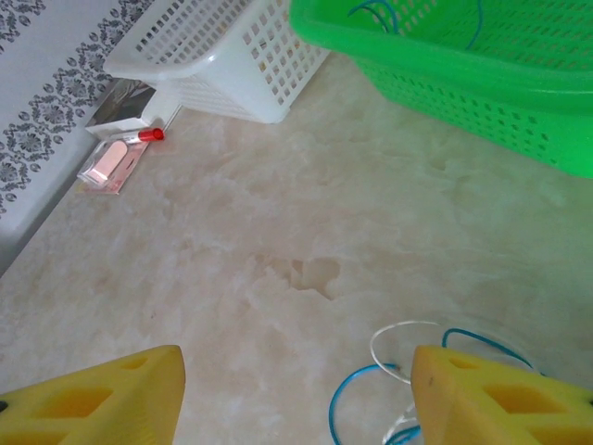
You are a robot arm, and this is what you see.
Prompt: What depth would a depth sensor at the camera report for the surface at (389, 362)? Give it in cm. Use a full sentence.
Response: The camera is separated from the surface at (389, 362) by 19.0 cm.

Prompt: how far away is the surface at (61, 87) from the camera in this shot
Give it in cm. Use a full sentence.
Response: The range from the camera to the surface at (61, 87) is 60.2 cm.

Prompt: The surface at (355, 285) vs the surface at (444, 50): how much deeper into the scene is the first? Give it in cm. Use a full sentence.
Response: In this image, the surface at (355, 285) is behind the surface at (444, 50) by roughly 7.9 cm.

Prompt: Which is the closer of the two, the surface at (483, 380) or the surface at (378, 156)? Use a full sentence.
Response: The nearer to the camera, of the surface at (483, 380) and the surface at (378, 156), is the surface at (483, 380).

